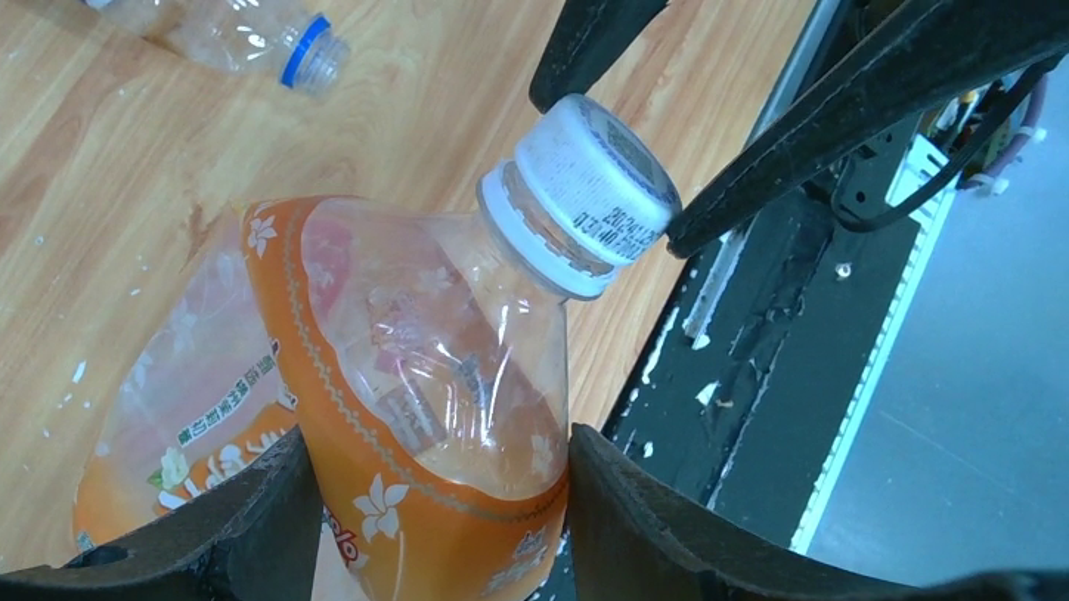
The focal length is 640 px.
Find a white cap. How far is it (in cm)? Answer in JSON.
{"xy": [594, 176], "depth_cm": 9.9}
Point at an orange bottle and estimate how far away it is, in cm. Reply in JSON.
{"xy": [411, 301], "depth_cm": 12.1}
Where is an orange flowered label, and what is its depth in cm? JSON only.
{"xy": [446, 547], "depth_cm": 11.5}
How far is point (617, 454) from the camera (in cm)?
12.5
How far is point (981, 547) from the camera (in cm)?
36.5
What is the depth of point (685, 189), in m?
0.325
